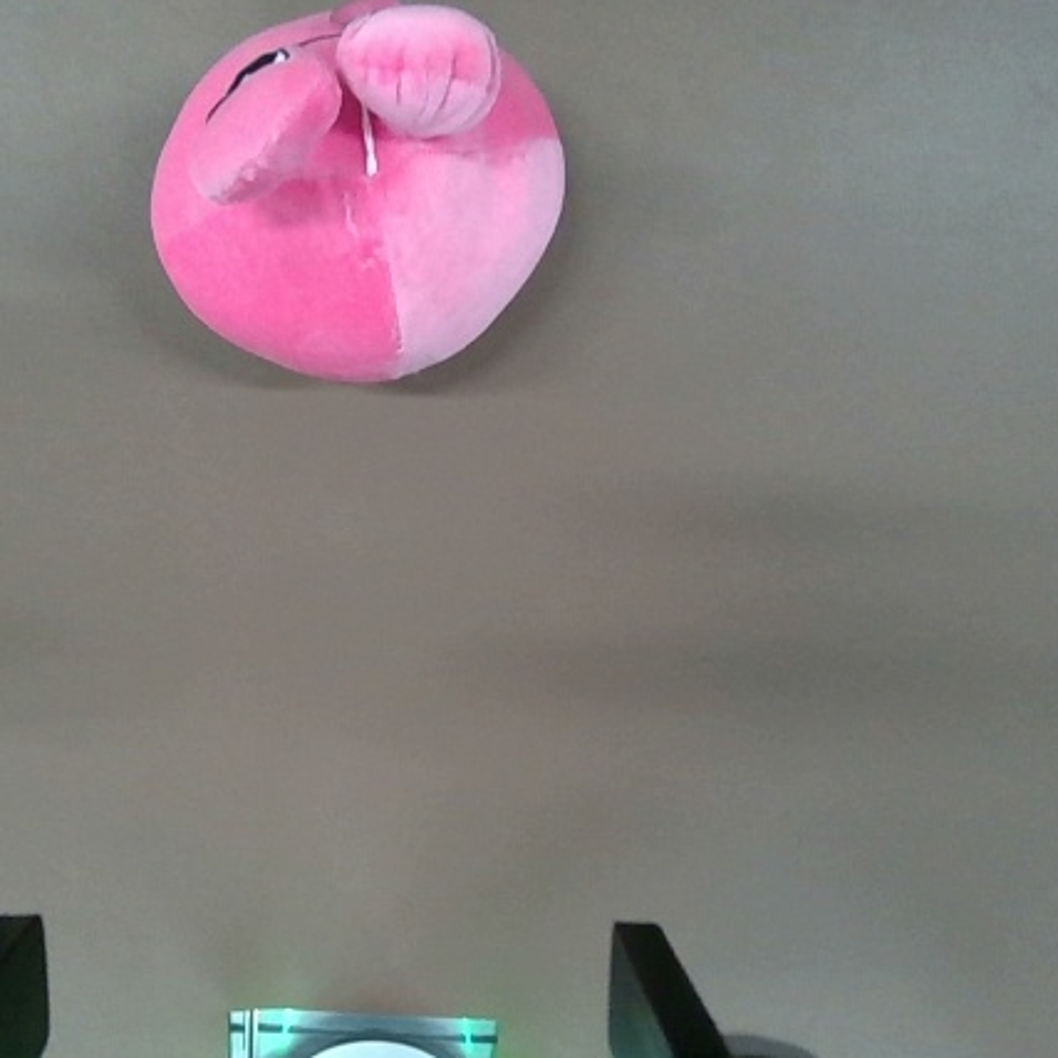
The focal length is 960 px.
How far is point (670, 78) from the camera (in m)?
0.481
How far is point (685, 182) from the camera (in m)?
0.498
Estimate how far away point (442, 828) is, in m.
0.639
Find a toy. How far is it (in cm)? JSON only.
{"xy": [355, 211], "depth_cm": 37.3}
